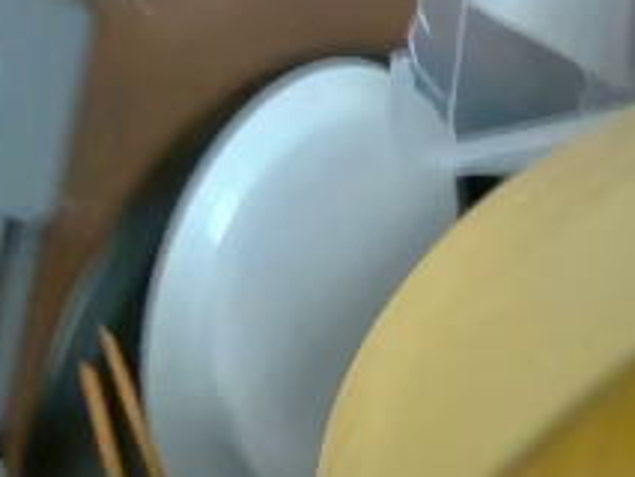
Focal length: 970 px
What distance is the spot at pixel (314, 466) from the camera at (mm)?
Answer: 360 millimeters
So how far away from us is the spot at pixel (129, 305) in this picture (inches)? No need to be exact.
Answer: 20 inches
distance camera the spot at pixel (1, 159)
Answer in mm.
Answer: 619 millimeters
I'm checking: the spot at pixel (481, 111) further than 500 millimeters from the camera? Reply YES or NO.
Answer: NO
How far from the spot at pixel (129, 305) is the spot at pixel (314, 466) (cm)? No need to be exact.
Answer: 19 centimeters
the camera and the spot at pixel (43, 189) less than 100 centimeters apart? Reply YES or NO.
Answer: YES
